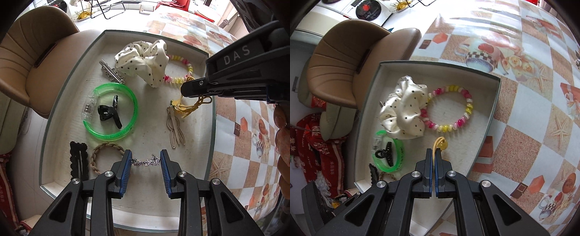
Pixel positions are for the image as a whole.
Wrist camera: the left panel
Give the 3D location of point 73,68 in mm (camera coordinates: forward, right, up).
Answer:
(127, -110, 85)

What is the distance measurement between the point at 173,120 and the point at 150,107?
3.6 cm

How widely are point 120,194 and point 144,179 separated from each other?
71 millimetres

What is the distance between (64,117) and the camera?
134 millimetres

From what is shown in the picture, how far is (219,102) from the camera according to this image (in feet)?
0.573

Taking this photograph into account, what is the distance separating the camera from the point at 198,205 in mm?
48

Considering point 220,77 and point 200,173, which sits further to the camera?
point 200,173

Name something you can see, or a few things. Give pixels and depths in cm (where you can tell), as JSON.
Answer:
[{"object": "beige hair clip", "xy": [175, 129], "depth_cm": 14.9}, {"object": "shallow grey tray", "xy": [60, 102], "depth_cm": 11.9}, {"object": "braided tan hair tie", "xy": [103, 154]}, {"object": "green bangle", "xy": [110, 110]}, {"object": "black snap clip", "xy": [79, 160], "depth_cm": 12.4}, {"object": "small leaf-link silver chain", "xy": [146, 161]}]

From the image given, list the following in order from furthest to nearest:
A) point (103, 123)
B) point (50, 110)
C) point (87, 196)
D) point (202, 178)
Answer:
point (50, 110) > point (103, 123) > point (202, 178) > point (87, 196)

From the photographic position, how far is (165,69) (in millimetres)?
172

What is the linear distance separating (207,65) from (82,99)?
0.166 meters

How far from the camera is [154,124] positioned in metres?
0.149

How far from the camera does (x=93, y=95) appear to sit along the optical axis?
14.0cm

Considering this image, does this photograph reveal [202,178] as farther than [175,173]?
Yes

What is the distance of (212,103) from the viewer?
136mm

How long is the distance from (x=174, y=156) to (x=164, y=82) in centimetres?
11.0

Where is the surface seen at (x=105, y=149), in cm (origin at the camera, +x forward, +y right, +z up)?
(13.5, -5.2, -3.3)

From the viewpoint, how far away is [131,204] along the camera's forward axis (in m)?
0.123
